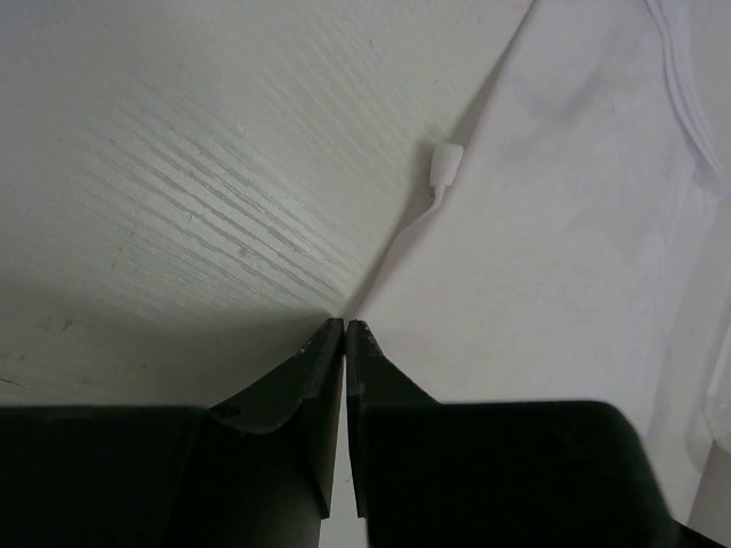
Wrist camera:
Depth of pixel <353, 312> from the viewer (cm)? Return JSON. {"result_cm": 15.9}
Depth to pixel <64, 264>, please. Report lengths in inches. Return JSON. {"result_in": 4.0}
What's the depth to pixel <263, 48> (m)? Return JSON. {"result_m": 0.122}
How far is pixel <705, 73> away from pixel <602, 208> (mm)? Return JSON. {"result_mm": 196}
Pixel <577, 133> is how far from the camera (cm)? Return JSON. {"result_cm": 24.0}
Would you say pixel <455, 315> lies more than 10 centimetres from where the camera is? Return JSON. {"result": true}
